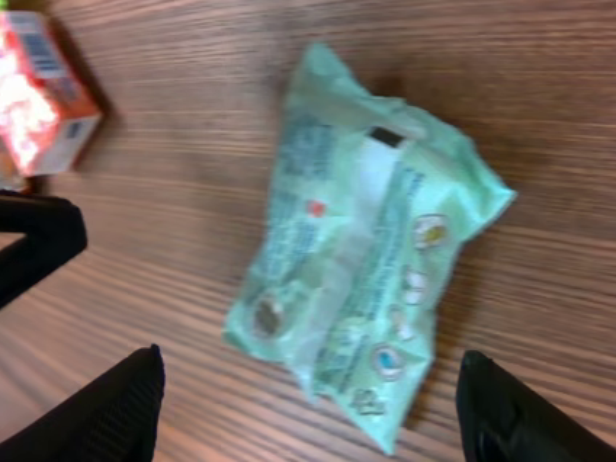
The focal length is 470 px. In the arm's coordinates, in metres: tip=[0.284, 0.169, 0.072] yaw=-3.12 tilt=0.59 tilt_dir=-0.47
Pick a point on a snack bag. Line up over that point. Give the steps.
Snack bag: at (387, 193)
Where the gripper would land: (403, 290)
Gap right in the picture ≈ -0.004 m
Gap up in the picture ≈ 0.029 m
Picture right, in the arm's axes = (cos(yaw), sin(yaw)) = (cos(-3.12), sin(-3.12)) = (-1.000, -0.022)
Picture up, in the arm's axes = (-sin(yaw), cos(yaw)) = (0.022, -1.000)
Move = gap right × picture right + gap up × picture up = -0.004 × (-1.000, -0.022) + 0.029 × (0.022, -1.000) = (0.005, -0.029) m
Goal = tip + move = (0.284, 0.169) + (0.005, -0.029) = (0.289, 0.140) m
Length of the move = √(0.005² + (-0.029)²) = 0.029 m
Lined up already (within 0.02 m)? 0.029 ≥ 0.02, so no
